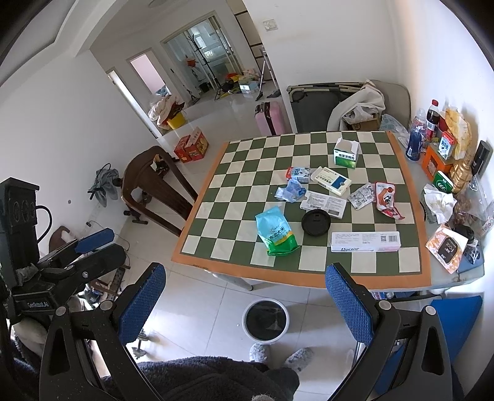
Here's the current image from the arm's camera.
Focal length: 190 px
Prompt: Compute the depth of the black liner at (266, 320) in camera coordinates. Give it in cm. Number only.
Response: 101

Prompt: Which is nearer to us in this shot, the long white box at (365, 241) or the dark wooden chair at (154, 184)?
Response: long white box

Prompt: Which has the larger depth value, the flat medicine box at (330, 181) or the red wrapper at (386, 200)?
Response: flat medicine box

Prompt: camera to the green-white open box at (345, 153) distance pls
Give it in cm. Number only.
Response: 60

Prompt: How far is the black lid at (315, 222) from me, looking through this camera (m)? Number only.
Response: 0.56

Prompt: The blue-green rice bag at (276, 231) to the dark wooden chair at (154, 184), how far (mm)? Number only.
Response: 821

